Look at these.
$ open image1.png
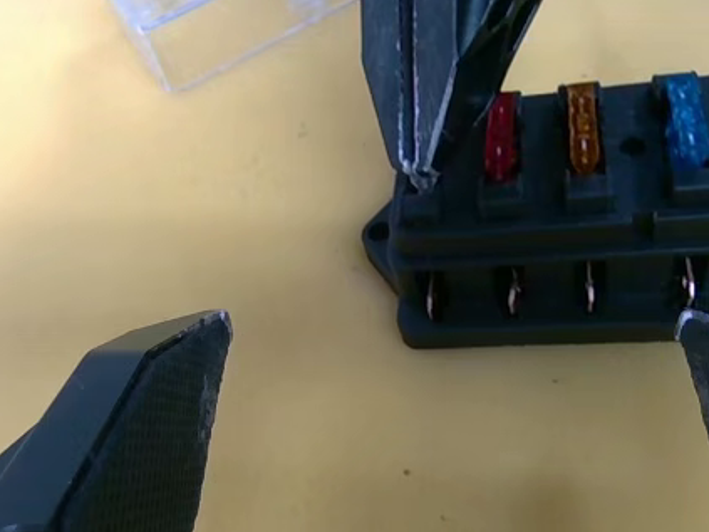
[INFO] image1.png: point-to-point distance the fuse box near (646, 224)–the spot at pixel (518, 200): 24mm.
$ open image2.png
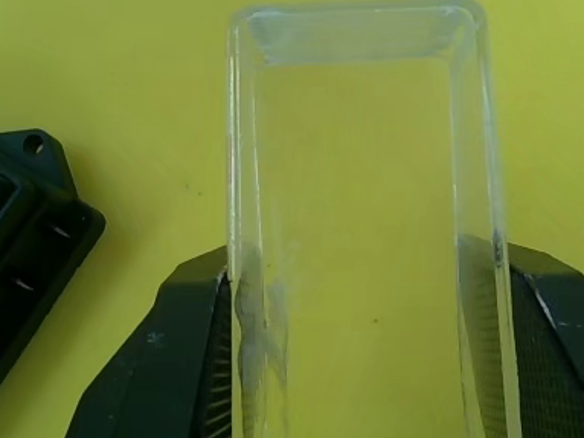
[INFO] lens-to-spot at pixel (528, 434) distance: 75mm.
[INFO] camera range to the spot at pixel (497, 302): 85mm.
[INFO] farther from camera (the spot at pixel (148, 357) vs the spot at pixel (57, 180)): The spot at pixel (57, 180).
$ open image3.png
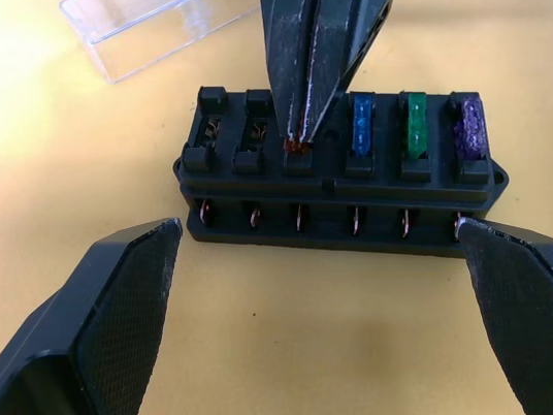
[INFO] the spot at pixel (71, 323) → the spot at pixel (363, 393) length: 89mm.
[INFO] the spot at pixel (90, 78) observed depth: 197mm.
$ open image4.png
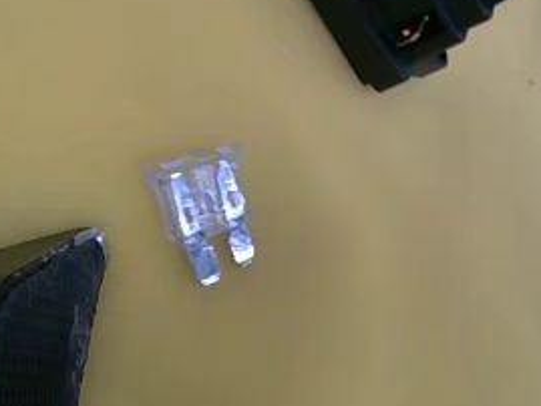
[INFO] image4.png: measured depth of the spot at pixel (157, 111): 123mm.
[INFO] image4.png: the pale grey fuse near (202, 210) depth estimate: 120mm.
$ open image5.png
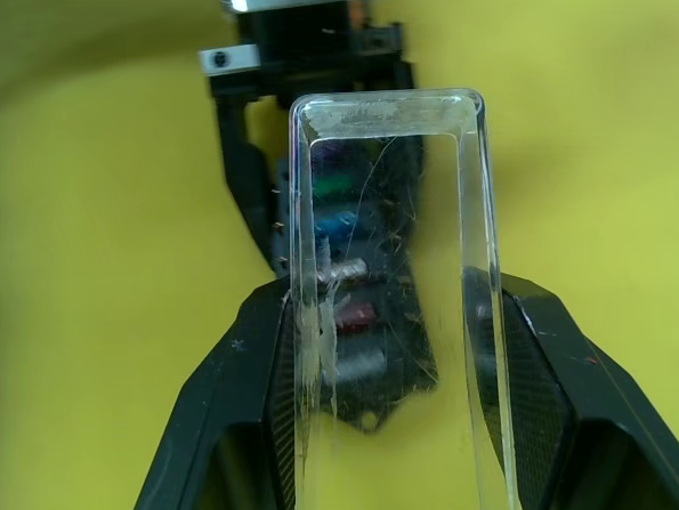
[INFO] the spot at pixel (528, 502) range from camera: 71mm.
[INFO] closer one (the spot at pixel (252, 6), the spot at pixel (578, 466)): The spot at pixel (578, 466).
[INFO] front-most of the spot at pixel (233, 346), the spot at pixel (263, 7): The spot at pixel (233, 346).
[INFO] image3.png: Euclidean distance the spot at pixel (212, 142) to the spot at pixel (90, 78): 99mm.
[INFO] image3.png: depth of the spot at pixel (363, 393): 118mm.
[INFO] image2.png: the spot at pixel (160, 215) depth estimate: 135mm.
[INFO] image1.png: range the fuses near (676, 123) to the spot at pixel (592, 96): 15mm.
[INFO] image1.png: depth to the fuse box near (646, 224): 114mm.
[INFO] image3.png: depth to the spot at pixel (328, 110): 114mm.
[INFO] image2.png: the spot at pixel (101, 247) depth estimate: 138mm.
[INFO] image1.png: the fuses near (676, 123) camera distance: 112mm.
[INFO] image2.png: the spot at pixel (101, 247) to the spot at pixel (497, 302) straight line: 91mm.
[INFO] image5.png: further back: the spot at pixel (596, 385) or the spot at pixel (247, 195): The spot at pixel (247, 195).
